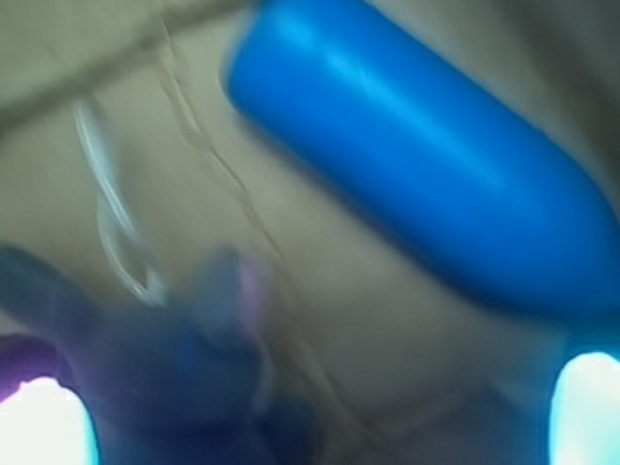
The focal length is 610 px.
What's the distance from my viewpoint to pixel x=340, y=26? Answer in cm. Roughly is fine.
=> About 11cm.
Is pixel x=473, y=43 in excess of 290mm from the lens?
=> no
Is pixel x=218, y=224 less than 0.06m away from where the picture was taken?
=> no
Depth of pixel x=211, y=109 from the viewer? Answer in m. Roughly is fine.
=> 0.14m or so.
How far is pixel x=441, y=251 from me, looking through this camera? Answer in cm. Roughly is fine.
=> Approximately 12cm.
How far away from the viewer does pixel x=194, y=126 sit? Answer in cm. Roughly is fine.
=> 14cm.
